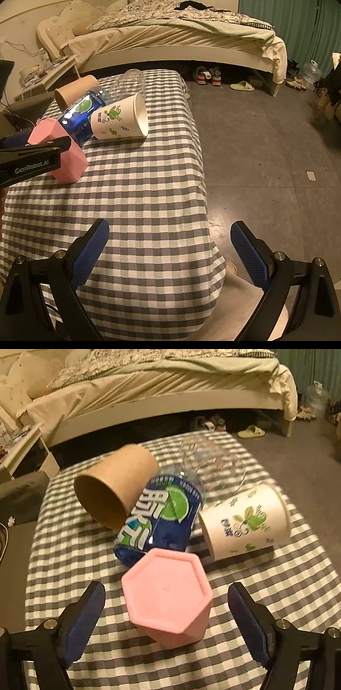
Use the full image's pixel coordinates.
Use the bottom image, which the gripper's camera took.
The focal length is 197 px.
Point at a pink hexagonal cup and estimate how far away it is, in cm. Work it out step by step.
Position in the image: (168, 595)
Endpoints: (126, 606), (211, 587)
Span in the image = sqrt((211 - 126)**2 + (606 - 587)**2) = 87 px
Real span ~ 4.7 cm
Distance = focal length * real span / span in the image = 197 * 4.7 / 87 = 10.6 cm
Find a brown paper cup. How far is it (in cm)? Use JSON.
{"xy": [116, 486], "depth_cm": 19.3}
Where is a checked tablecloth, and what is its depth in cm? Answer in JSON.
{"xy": [285, 595], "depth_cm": 17.3}
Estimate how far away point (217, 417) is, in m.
1.226
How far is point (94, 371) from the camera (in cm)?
84.7
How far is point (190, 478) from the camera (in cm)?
20.2
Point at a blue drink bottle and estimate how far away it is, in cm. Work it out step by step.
Position in the image: (161, 515)
Endpoints: (134, 507), (189, 539)
Span in the image = sqrt((189 - 134)**2 + (539 - 507)**2) = 64 px
Real span ~ 6.0 cm
Distance = focal length * real span / span in the image = 197 * 6.0 / 64 = 18.5 cm
